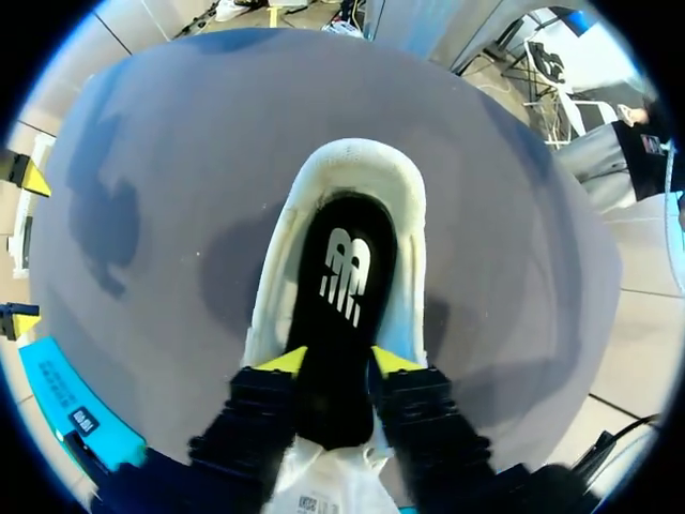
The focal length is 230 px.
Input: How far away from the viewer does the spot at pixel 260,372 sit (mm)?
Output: 83 mm.
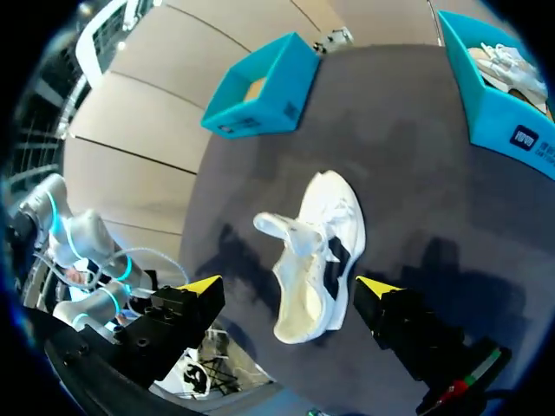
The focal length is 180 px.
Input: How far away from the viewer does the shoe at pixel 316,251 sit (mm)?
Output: 234 mm.
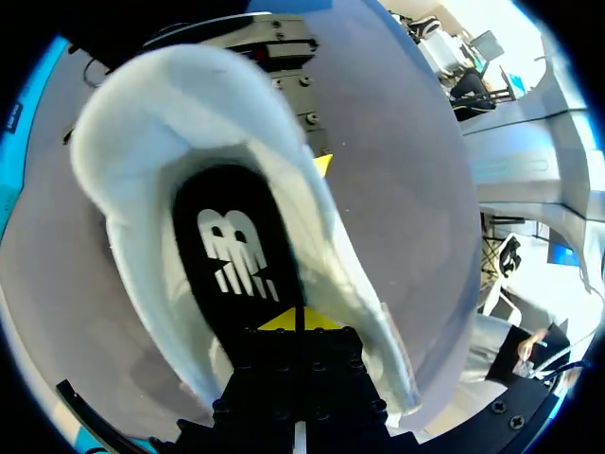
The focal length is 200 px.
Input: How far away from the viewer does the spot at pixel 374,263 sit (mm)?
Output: 171 mm.
